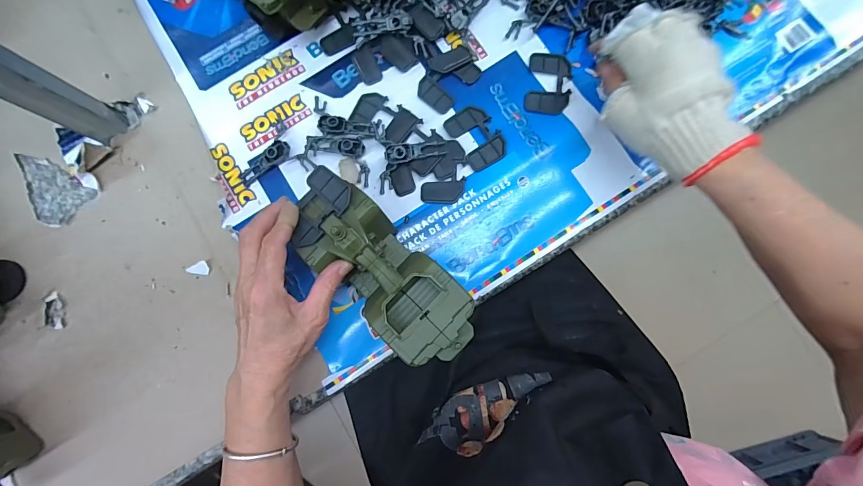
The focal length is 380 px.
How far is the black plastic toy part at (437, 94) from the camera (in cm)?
41.2
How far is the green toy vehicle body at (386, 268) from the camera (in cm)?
33.8
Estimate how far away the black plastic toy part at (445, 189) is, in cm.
39.4
